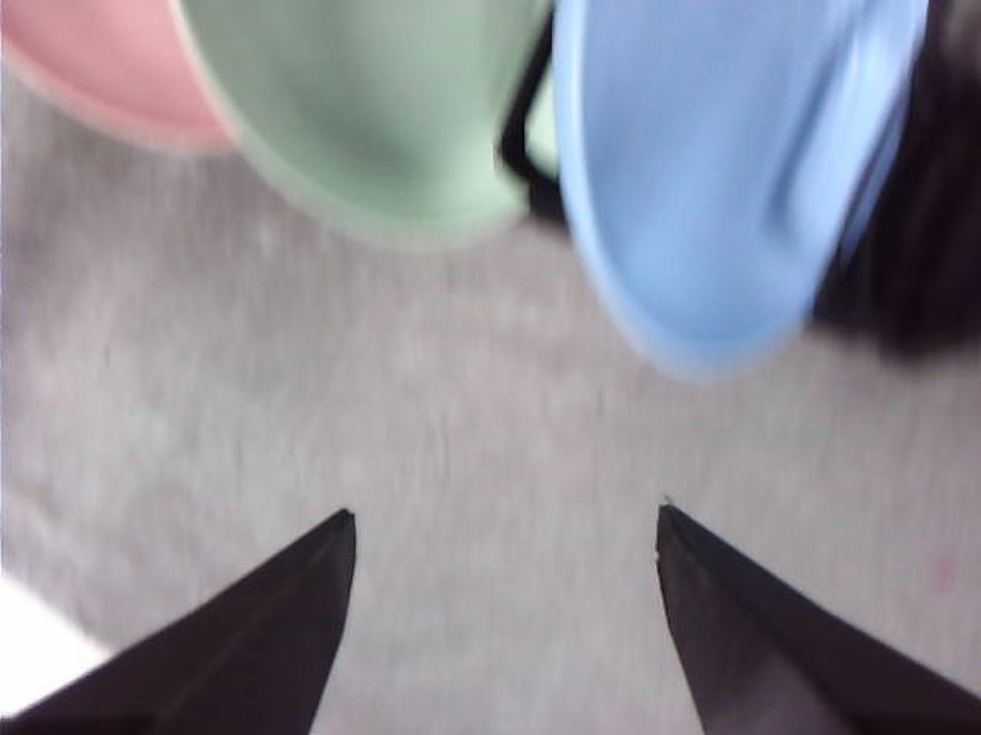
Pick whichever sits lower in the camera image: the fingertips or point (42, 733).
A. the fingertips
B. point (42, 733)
B.
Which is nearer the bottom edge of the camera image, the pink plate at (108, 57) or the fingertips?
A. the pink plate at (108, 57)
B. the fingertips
B.
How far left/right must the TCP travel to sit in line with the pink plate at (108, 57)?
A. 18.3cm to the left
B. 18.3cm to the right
A.
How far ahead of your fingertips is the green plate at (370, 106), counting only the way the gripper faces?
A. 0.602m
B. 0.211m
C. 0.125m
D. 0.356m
B.
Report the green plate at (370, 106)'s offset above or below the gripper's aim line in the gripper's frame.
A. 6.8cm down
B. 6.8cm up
B.
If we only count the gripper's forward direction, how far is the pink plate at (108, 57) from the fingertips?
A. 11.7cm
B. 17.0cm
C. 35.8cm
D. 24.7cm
D.
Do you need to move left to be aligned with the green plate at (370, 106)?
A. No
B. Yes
B.
